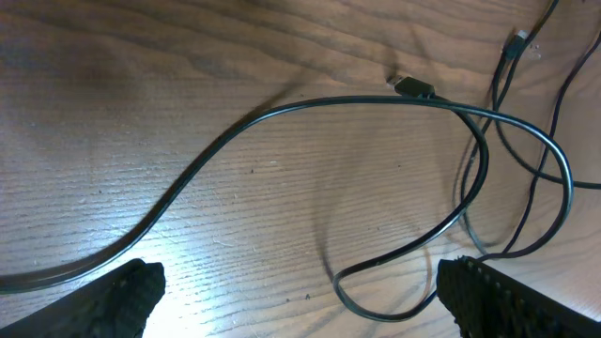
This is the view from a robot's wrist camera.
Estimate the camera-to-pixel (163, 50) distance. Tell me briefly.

Its depth is about 16.1 cm.

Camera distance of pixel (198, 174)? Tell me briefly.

The camera is 18.1 cm from pixel (198, 174).

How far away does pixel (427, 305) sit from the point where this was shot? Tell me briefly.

The depth is 31.9 cm.

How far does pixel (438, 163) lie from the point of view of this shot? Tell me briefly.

Looks like 28.9 cm.

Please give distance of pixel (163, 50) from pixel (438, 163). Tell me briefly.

roughly 24.6 cm

